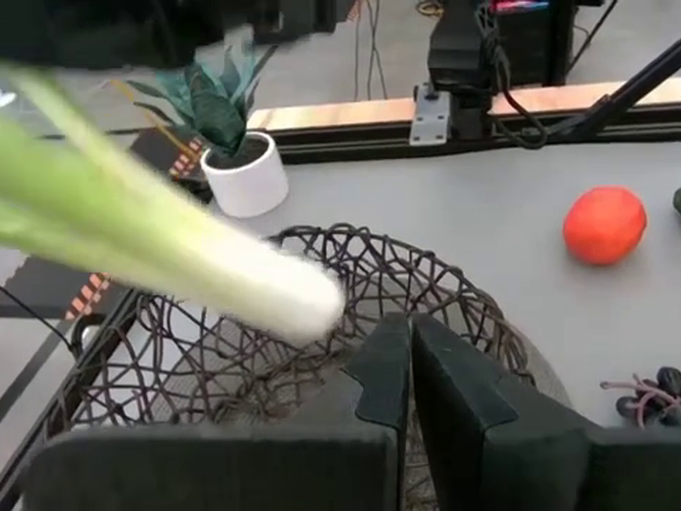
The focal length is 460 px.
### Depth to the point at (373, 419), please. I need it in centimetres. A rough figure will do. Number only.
6

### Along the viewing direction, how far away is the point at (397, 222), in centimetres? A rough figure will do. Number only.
55

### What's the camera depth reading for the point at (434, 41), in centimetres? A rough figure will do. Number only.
54

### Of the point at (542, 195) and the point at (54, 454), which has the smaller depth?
point at (54, 454)

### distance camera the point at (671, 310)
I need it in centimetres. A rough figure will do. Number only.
39

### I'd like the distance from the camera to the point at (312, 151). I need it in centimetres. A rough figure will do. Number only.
68

